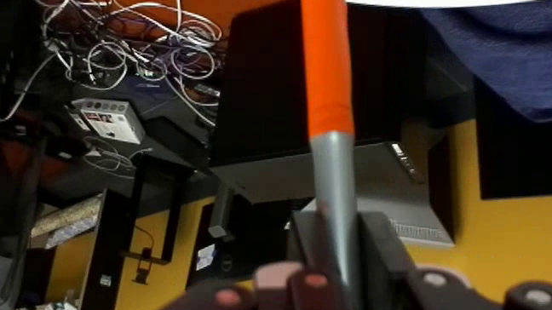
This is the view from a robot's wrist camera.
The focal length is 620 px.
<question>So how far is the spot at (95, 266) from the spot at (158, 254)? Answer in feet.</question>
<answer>approx. 1.2 feet</answer>
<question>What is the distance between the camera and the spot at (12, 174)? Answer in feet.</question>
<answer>approx. 6.9 feet</answer>
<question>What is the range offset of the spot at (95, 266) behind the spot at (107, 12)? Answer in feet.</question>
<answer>approx. 3.2 feet</answer>
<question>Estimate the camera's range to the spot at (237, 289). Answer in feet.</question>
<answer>approx. 0.4 feet</answer>
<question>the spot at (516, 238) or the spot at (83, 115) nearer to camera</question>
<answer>the spot at (516, 238)</answer>
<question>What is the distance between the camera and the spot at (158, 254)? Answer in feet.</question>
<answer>approx. 8.3 feet</answer>
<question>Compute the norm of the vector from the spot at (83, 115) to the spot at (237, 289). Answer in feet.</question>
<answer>approx. 7.3 feet</answer>
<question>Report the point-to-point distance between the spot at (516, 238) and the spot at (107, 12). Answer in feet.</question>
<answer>approx. 4.0 feet</answer>
